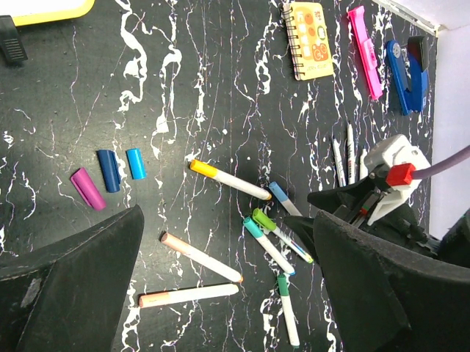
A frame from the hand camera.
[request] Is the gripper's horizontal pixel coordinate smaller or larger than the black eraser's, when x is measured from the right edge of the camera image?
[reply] Smaller.
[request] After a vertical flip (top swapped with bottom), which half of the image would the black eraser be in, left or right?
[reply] Left.
